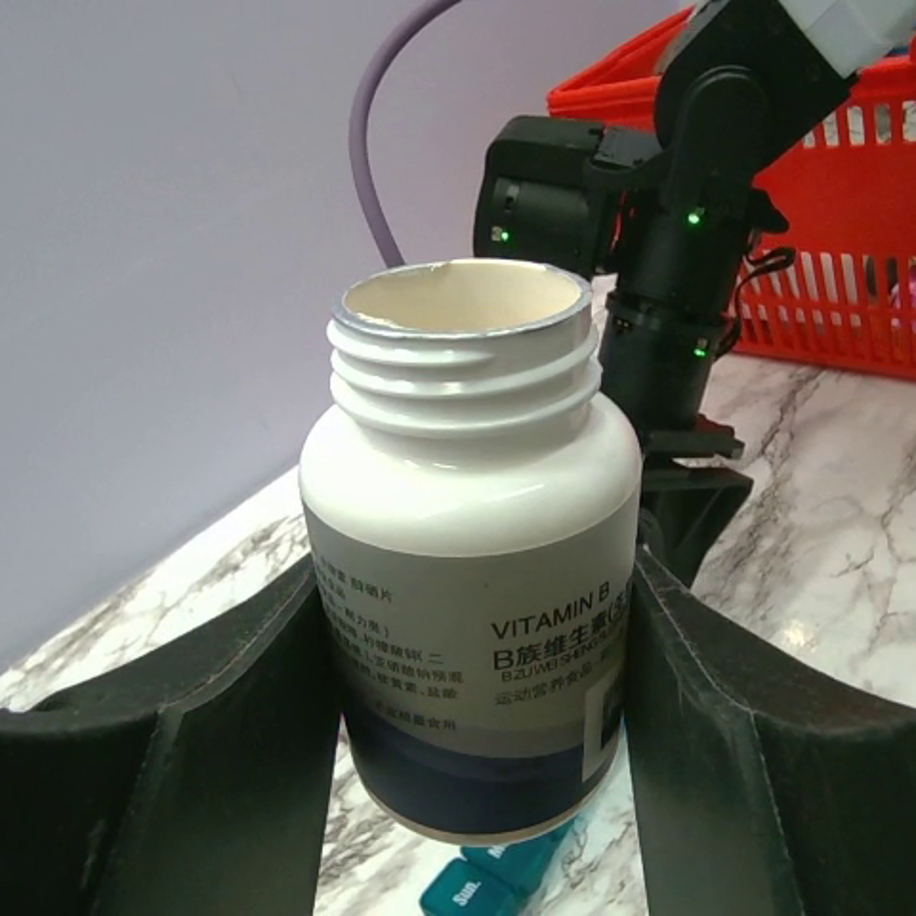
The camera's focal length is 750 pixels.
Question: real length of the open white bottle (centimeters)? Format: JSON
Answer: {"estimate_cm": 9}

Question: open gripper how much for the open white bottle (centimeters)? Format: JSON
Answer: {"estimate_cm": 5}

Question: Depth estimate for the open white bottle, please. Report lengths in centimeters. Format: JSON
Answer: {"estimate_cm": 9}

